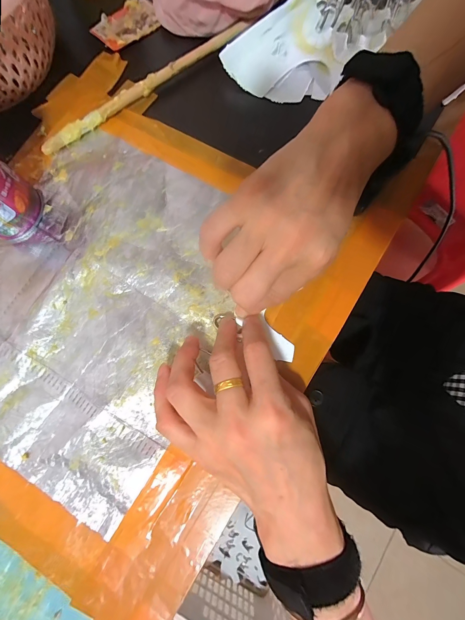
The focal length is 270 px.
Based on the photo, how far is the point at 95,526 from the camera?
0.198 metres

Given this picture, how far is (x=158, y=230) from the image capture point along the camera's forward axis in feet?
0.837

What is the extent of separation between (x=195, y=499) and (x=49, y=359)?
16.4 cm

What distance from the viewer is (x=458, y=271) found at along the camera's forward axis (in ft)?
1.998

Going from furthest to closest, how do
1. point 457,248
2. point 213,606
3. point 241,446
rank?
point 213,606
point 457,248
point 241,446

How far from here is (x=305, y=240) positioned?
16.2 centimetres

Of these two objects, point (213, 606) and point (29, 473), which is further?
point (213, 606)

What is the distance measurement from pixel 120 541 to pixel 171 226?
0.253 meters

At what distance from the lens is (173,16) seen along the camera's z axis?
28.5 cm

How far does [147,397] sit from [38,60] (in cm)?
34.4

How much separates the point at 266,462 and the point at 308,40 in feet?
1.232

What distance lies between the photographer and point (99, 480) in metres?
0.204

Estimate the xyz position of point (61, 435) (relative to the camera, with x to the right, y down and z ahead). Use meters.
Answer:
(-0.133, 0.098, 0.213)

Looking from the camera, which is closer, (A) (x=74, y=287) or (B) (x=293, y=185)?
(B) (x=293, y=185)

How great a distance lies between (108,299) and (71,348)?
2.01 inches

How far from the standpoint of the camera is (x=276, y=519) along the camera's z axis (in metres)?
0.171

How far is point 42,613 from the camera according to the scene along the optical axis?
186 mm

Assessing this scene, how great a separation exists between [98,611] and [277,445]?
0.177 m

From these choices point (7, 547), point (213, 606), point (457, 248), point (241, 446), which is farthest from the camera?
point (213, 606)

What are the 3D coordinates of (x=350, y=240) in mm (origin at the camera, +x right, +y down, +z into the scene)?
(107, -63, 247)

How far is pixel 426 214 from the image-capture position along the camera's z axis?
573 mm

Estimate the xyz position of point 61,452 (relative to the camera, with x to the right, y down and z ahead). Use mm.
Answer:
(-131, 109, 209)

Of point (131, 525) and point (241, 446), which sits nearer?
point (241, 446)
